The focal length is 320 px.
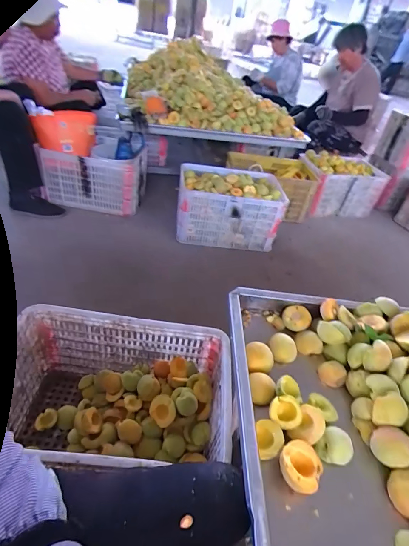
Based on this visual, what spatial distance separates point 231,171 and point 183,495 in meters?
1.592

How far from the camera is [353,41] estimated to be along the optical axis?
2.110 meters

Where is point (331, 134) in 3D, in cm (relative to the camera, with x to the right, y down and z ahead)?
(96.3, -104.7, 240.0)

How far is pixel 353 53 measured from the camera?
2.211 metres

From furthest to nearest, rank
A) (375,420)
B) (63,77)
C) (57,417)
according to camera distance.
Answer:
(63,77), (57,417), (375,420)

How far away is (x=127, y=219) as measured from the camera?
1.792 metres

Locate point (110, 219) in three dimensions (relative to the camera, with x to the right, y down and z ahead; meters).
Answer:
(-0.529, -0.302, 1.775)

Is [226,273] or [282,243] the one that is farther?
[282,243]

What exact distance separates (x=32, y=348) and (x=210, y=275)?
3.495ft

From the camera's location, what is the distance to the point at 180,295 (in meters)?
1.834

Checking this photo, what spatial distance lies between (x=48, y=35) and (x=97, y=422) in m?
2.165

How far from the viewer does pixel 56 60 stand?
1913 millimetres

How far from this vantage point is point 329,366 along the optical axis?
649 mm

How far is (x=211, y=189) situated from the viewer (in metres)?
1.556

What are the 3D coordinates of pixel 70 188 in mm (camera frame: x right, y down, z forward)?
(-731, -459, 1729)

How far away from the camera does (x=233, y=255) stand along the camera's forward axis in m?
1.725

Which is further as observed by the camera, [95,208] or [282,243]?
[282,243]

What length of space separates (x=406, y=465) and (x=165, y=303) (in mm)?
1465

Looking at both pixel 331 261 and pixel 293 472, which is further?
pixel 331 261

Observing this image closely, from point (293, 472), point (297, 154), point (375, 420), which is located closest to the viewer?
point (293, 472)

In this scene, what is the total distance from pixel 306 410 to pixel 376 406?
12.7cm

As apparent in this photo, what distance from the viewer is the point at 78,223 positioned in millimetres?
1750

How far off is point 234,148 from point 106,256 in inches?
54.96
